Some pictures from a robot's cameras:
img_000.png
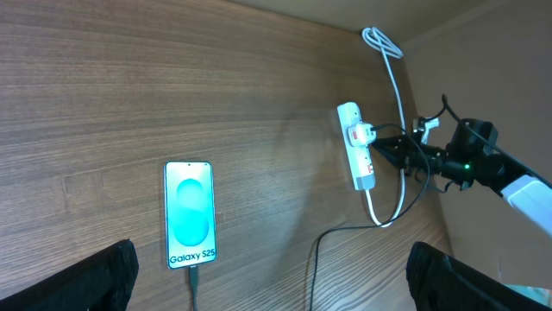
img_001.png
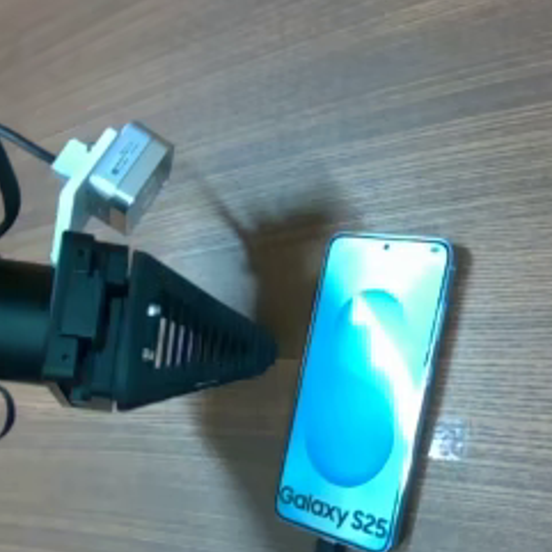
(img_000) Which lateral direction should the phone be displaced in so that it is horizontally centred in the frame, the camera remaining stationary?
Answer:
Right
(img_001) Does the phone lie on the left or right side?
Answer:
Right
